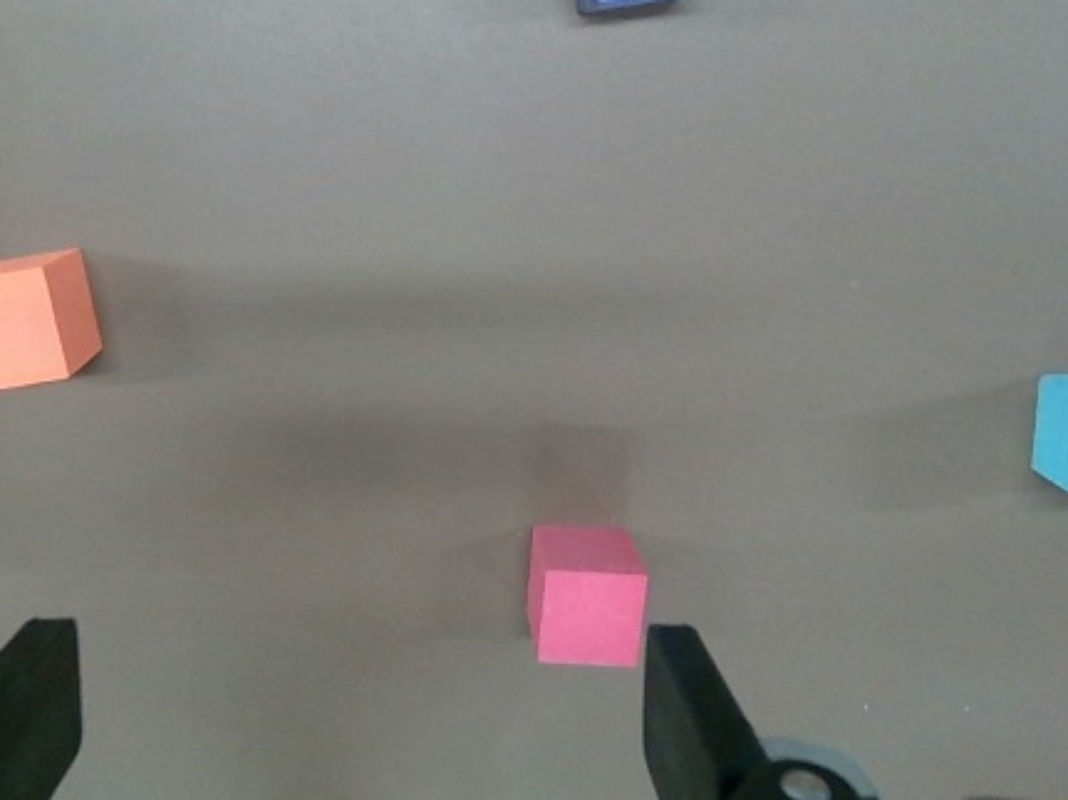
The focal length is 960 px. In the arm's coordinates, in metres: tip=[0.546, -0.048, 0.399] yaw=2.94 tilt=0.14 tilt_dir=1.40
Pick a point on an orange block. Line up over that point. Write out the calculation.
Orange block: pixel (18, 320)
Where the gripper would land: (405, 234)
Error right in the image ≈ -0.204 m
Error up in the image ≈ -0.030 m
Image right, in the arm's axes = (cos(yaw), sin(yaw)) = (cos(2.94), sin(2.94)) = (-0.980, 0.200)
Image up, in the arm's axes = (-sin(yaw), cos(yaw)) = (-0.200, -0.980)
Move = error right * image right + error up * image up = -0.204 * (-0.980, 0.200) + (-0.030) * (-0.200, -0.980) = (0.206, -0.011) m
Goal = tip + move = (0.546, -0.048) + (0.206, -0.011) = (0.752, -0.059) m
Length of the move = sqrt(0.206^2 + (-0.011)^2) = 0.206 m
Lined up already (within 0.02 m)? 0.206 >= 0.02, so no
